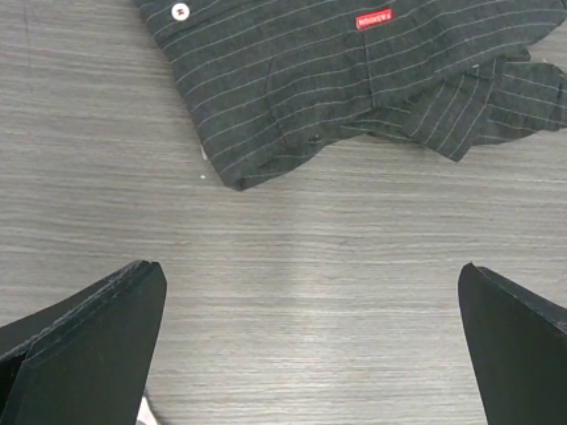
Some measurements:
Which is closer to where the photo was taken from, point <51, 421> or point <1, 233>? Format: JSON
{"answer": "point <51, 421>"}

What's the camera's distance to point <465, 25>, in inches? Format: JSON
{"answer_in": 13.4}

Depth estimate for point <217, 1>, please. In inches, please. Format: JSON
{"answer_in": 13.6}

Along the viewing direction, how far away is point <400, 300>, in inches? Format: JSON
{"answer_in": 14.9}

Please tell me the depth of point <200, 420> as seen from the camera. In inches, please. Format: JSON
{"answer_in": 13.9}

